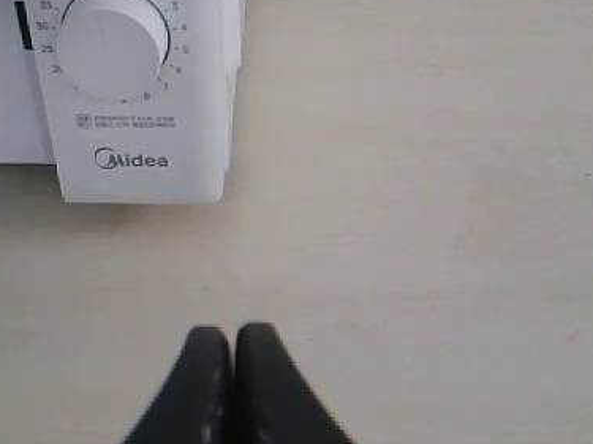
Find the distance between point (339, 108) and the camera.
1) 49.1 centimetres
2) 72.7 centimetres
1

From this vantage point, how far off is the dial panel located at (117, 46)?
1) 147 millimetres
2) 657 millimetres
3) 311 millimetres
3

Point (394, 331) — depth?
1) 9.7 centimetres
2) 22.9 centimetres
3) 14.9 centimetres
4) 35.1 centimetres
4

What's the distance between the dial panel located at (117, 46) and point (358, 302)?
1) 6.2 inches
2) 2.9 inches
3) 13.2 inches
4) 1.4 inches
1

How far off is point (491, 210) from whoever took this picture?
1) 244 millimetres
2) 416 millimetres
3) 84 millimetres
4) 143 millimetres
2

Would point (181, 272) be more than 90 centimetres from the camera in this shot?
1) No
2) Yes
1

